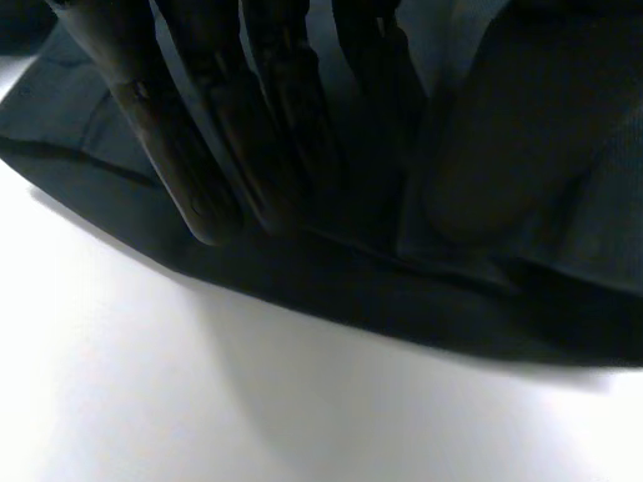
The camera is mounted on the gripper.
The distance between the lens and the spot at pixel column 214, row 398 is 182 millimetres.
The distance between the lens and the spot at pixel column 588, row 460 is 154 millimetres.
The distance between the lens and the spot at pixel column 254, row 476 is 168 millimetres.
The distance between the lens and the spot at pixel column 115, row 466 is 177 millimetres.
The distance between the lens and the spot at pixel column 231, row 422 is 177 millimetres.
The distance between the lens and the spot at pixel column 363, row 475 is 163 millimetres.
